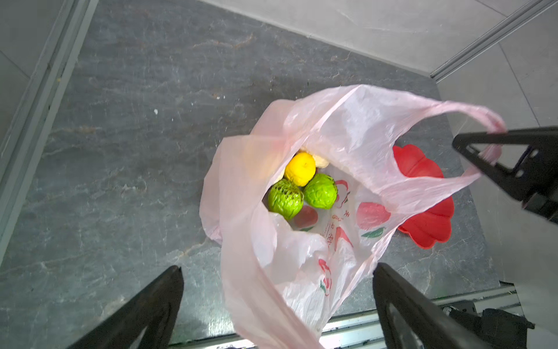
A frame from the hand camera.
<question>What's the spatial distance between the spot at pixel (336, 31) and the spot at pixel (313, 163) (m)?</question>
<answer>Roughly 0.479 m.</answer>
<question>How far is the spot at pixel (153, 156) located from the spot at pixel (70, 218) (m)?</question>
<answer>Roughly 0.146 m.</answer>
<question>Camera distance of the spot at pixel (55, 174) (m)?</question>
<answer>Roughly 0.318 m.</answer>
